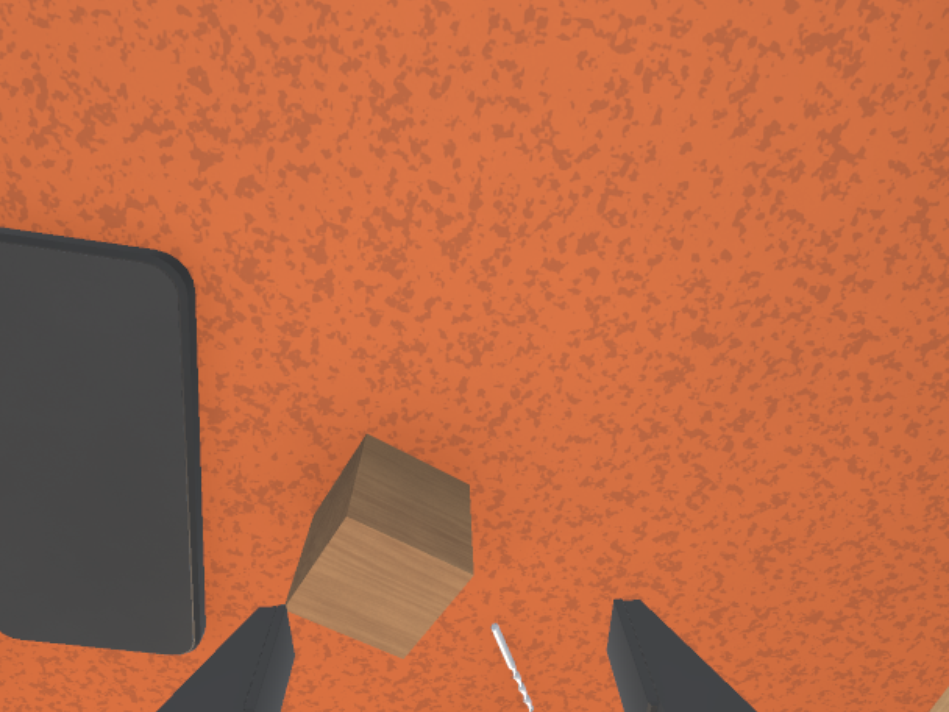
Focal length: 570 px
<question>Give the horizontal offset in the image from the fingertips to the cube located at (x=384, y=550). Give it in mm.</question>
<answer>Roughly 17 millimetres to the left for the cube located at (x=384, y=550).</answer>
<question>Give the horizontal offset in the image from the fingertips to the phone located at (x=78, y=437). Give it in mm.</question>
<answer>Roughly 112 millimetres to the left for the phone located at (x=78, y=437).</answer>
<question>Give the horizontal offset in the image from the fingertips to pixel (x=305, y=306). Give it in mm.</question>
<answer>Roughly 41 millimetres to the left for pixel (x=305, y=306).</answer>
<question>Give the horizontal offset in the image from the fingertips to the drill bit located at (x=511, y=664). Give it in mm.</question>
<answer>Roughly 24 millimetres to the right for the drill bit located at (x=511, y=664).</answer>
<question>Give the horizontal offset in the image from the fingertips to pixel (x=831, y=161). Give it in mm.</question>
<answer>Roughly 99 millimetres to the right for pixel (x=831, y=161).</answer>
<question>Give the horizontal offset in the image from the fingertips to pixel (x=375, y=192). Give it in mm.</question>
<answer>Roughly 19 millimetres to the left for pixel (x=375, y=192).</answer>
